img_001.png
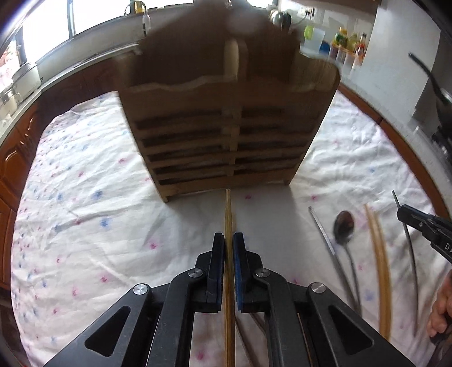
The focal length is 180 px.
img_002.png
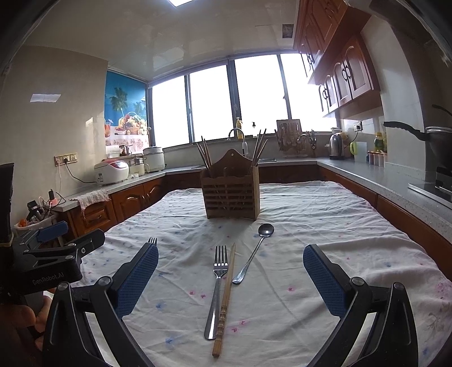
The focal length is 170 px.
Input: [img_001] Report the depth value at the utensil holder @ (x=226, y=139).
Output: 122 mm
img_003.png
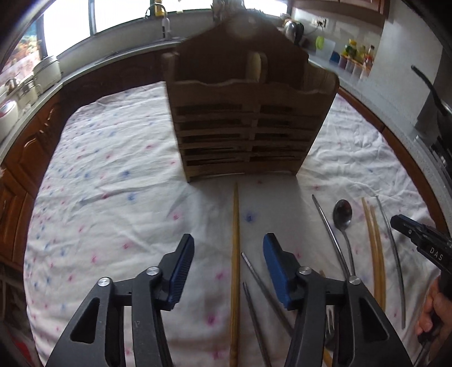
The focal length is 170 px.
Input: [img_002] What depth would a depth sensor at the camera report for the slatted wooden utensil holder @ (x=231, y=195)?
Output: 455 mm
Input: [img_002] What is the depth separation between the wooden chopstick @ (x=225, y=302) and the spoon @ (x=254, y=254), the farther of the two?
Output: 106 mm
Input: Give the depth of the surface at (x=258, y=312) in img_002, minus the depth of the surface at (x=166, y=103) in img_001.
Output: 81 mm
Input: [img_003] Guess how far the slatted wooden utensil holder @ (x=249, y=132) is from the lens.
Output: 152 mm
